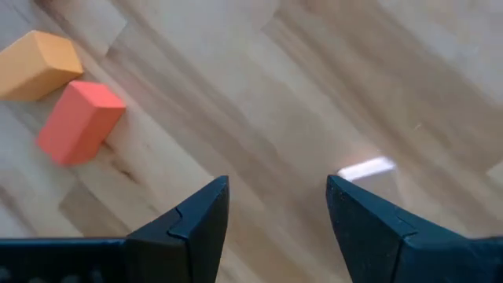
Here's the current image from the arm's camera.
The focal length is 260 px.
Input: Length of the red block at (78, 122) (longest side)? Tell me briefly.
Output: Estimated 68 mm.
Input: how far apart the orange block at (35, 64) and the red block at (78, 122)
Tell me briefly.
Output: Just about 54 mm.
